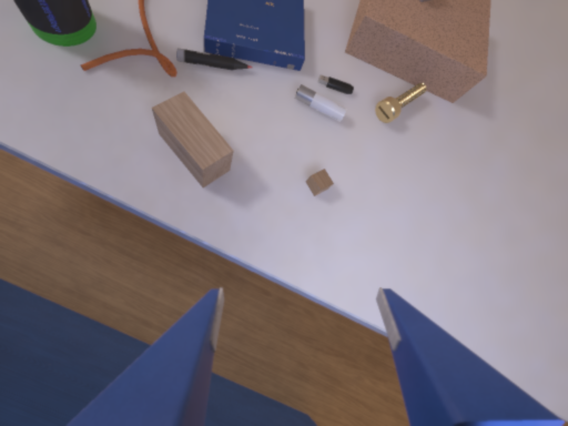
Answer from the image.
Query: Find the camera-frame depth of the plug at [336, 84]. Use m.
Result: 0.383 m
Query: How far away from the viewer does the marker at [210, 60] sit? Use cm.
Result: 34.2 cm
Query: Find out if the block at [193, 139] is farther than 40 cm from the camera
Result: no
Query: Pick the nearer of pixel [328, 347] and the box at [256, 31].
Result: the box at [256, 31]
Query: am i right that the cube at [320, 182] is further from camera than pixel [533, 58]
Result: no
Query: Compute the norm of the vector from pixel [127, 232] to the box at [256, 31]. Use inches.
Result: 32.4 in
